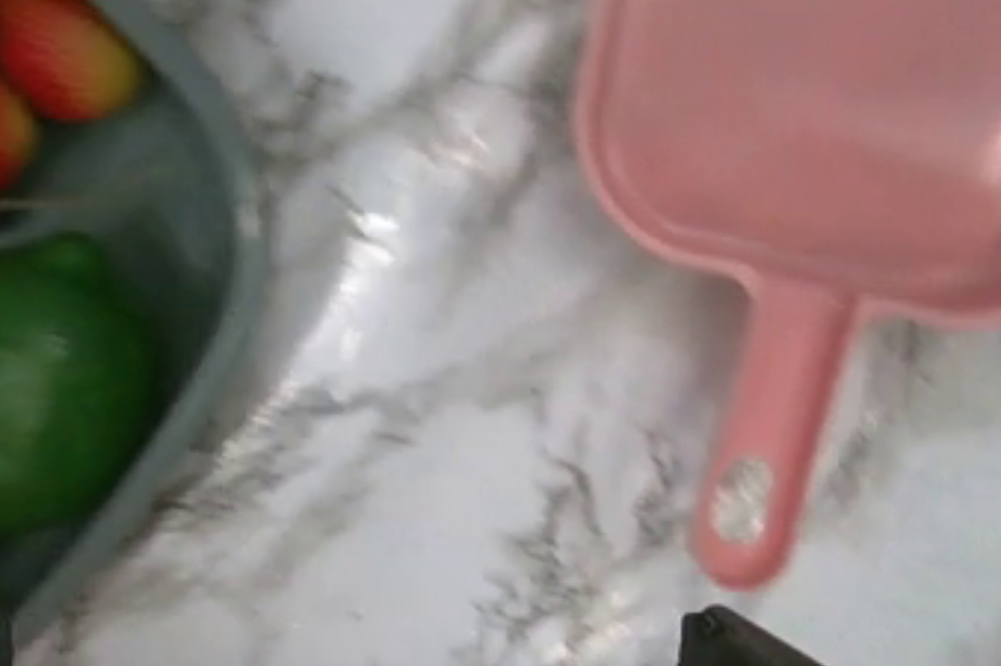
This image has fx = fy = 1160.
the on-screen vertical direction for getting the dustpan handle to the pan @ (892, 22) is up
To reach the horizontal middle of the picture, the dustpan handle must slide left.
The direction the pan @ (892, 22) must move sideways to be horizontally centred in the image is left.
